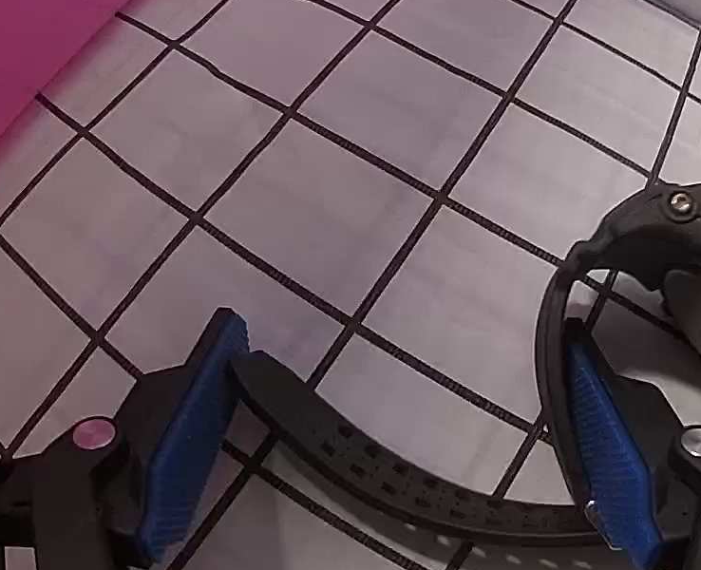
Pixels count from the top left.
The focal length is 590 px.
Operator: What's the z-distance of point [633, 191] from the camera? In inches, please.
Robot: The depth is 5.6 in.
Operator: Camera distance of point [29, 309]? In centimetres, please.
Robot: 13.4 cm.
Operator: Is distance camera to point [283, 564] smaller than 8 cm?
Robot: no
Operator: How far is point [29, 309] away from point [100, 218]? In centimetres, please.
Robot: ~3.1 cm
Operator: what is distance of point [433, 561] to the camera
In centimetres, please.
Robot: I'd estimate 11.4 cm.
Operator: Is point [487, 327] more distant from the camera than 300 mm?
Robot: no
